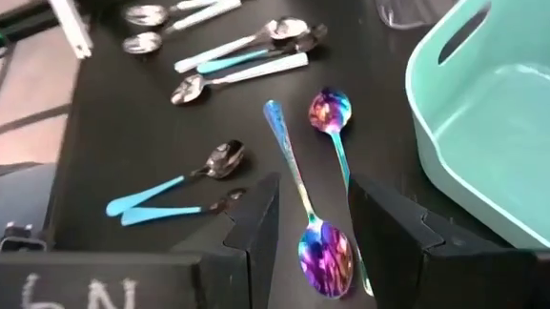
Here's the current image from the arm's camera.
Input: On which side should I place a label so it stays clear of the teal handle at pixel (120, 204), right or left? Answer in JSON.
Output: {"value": "right"}
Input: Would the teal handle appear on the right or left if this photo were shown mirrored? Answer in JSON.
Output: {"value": "right"}
